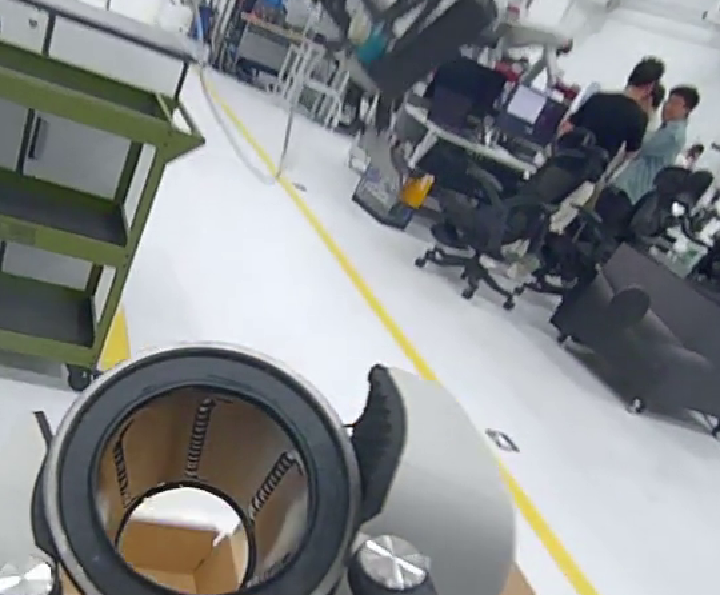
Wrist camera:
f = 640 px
By my estimate, the surface at (570, 155) is 4.1 m from the camera.
In camera coordinates, the surface at (14, 246) has a depth of 1.7 m.
From the viewpoint of this photo, the surface at (679, 4) is 6.7 m away.
The surface at (367, 203) lies at a distance from the surface at (207, 226) of about 1.8 m.
In camera coordinates, the surface at (230, 302) has a depth of 2.5 m.
The surface at (230, 302) and the surface at (527, 463) sit about 1.3 m from each other.
Looking through the camera, the surface at (367, 203) is about 4.6 m away.
